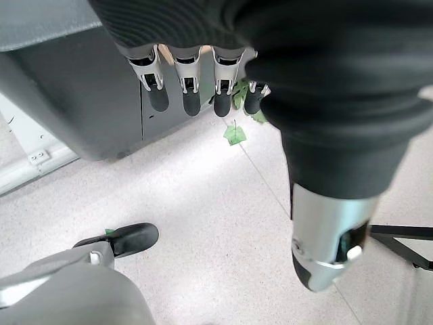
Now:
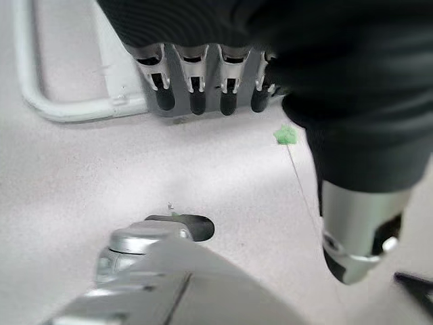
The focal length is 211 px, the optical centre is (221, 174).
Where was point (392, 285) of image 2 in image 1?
hidden
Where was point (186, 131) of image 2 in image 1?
[133, 162]
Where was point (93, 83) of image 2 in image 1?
[1, 144]
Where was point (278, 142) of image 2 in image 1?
[230, 143]
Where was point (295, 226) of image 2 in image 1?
[272, 217]
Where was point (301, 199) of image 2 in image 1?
[268, 190]
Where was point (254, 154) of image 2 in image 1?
[212, 162]
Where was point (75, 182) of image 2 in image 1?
[22, 266]
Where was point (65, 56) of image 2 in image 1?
out of view
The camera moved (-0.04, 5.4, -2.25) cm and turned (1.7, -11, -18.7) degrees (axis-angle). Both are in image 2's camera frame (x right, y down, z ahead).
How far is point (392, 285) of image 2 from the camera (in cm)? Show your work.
Match in image 1: hidden, so can't triangulate
Depth ≈ 61.2 cm
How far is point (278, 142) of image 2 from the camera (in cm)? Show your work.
Match in image 1: (230, 143)
Lens distortion: small
With the camera's turn undone = (230, 143) rotated by (-1.7, 11, 18.7) degrees = (279, 160)
Parallax in y = 160 - 142 = 18 px
Pixels from centre = 160 - 174 = -14 px
Depth = (focal length × move down - pixels from centre × move ahead) / parallax = (211 × 5.4 - (-14) × (-2.25)) / 18 = (1139.4 - 31.5) / 18 = 1107.9 / 18 = 61.6 cm
